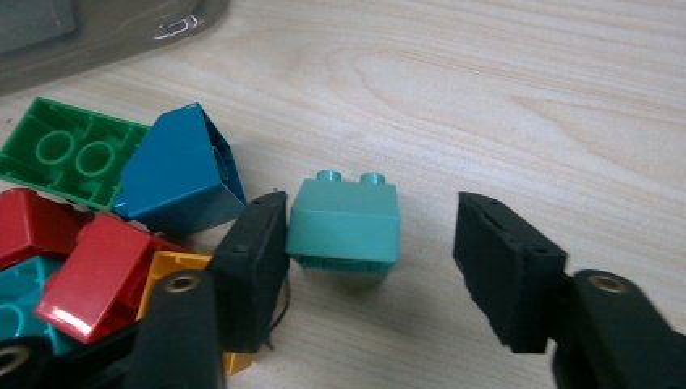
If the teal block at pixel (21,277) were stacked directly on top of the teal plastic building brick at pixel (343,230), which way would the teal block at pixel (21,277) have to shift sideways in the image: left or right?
right

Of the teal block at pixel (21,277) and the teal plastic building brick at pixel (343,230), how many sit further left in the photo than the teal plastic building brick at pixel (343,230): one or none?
one

